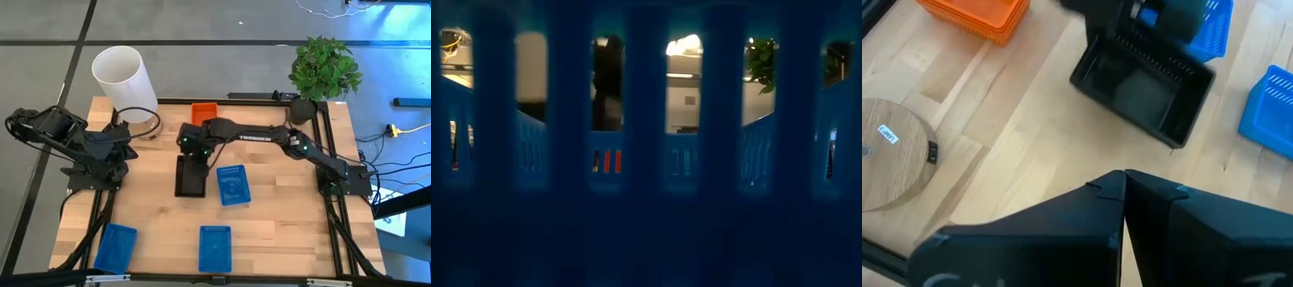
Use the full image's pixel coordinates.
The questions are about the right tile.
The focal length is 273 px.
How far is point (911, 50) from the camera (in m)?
0.393
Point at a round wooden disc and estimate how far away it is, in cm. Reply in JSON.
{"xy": [880, 156], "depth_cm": 32.4}
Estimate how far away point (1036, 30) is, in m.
0.439
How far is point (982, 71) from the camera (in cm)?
40.6
